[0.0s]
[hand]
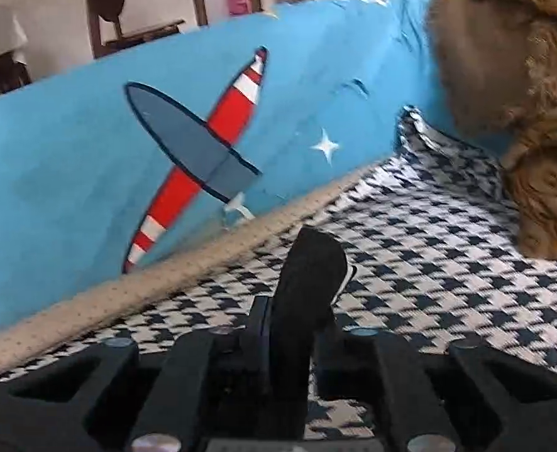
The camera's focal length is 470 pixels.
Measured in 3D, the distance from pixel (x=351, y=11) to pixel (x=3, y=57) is two hundred fourteen centimetres.
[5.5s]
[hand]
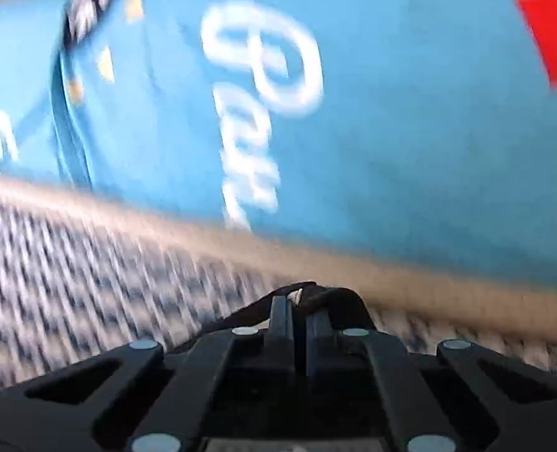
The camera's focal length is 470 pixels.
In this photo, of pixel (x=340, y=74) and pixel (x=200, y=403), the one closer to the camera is pixel (x=200, y=403).
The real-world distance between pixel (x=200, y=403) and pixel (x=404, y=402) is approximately three centimetres.
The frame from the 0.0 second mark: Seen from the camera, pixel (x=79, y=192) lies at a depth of thirty-four centimetres.
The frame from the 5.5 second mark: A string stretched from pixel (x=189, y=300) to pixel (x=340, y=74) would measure fifteen centimetres.
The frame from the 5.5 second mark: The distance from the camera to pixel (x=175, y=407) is seven centimetres.
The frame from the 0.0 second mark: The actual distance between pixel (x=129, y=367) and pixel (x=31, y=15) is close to four hundred fifteen centimetres.
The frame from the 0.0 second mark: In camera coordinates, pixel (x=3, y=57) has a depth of one hundred ninety centimetres.
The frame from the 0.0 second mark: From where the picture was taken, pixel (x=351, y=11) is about forty-two centimetres away.
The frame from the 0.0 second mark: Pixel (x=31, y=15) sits three hundred twenty-three centimetres from the camera.
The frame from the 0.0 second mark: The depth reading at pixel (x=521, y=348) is twenty-four centimetres.
